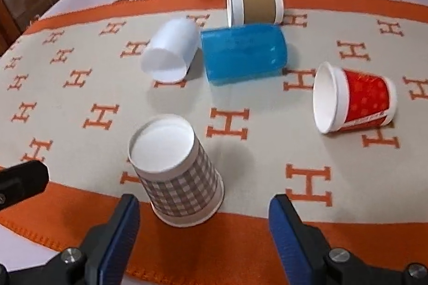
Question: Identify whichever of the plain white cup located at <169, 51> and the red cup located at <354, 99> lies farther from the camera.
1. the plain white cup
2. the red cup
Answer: 1

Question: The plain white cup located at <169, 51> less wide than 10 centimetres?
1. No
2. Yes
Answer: 2

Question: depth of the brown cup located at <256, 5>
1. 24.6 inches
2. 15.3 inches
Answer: 2

